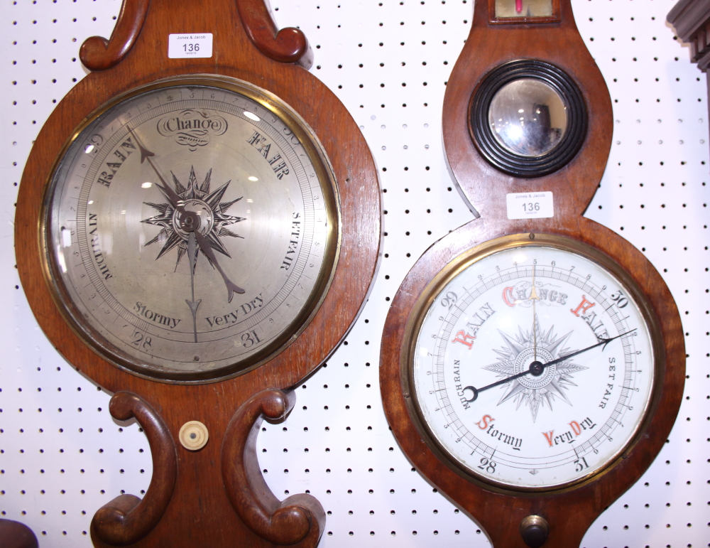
**Measured side to side, is the brass bezel at (328, 251) larger than 0.1 m?
a. Yes
b. No**
a. Yes

**how wide is the circular barometer dial at (190, 228), more than 0.45 m?
a. Yes
b. No**
b. No

**From the image, estimate how long the barometer pointer needle at (181, 209) really is.
a. 0.039 m
b. 0.019 m
c. 0.080 m
d. 0.163 m**
d. 0.163 m

